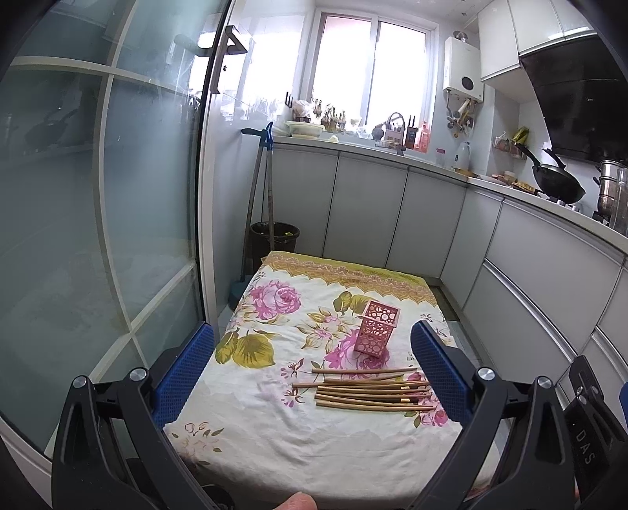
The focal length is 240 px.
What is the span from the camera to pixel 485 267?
0.97 metres

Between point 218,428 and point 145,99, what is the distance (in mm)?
505

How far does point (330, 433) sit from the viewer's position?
12.53 inches

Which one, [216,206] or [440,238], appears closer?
[216,206]

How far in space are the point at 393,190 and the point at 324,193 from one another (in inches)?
15.56

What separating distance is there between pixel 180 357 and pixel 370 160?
133.8 cm

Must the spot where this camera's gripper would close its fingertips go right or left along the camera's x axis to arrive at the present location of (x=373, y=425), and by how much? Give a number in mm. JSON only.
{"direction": "right", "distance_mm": 102}

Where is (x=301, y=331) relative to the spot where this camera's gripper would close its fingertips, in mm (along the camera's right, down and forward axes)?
(-30, 142, 421)

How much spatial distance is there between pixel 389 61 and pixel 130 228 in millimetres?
2217

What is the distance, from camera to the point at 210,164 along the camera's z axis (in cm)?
48.0

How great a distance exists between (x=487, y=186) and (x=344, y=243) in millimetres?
892

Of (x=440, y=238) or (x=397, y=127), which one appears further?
(x=397, y=127)

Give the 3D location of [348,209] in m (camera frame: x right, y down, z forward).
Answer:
(0.193, -0.268, 1.354)

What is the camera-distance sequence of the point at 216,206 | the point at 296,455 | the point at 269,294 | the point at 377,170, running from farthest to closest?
1. the point at 377,170
2. the point at 216,206
3. the point at 269,294
4. the point at 296,455

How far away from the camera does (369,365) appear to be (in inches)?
18.72

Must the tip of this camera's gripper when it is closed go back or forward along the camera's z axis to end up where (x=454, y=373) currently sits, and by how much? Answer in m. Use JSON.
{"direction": "back", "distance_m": 0.061}

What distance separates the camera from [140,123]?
0.24 metres

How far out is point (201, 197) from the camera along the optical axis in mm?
474

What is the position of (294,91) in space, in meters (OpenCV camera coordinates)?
(-0.152, -1.290, 1.576)

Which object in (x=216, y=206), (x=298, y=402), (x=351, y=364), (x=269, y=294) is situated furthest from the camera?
(x=216, y=206)

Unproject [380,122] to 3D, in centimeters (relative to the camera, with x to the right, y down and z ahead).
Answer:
(53.5, -108.7, 169.6)

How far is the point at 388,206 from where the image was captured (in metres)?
1.32

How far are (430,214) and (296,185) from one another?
2.646ft

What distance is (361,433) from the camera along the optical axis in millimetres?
321

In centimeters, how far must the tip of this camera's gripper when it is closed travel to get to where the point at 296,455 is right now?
29.9

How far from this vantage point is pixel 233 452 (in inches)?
10.01

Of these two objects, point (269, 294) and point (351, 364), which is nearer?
point (351, 364)
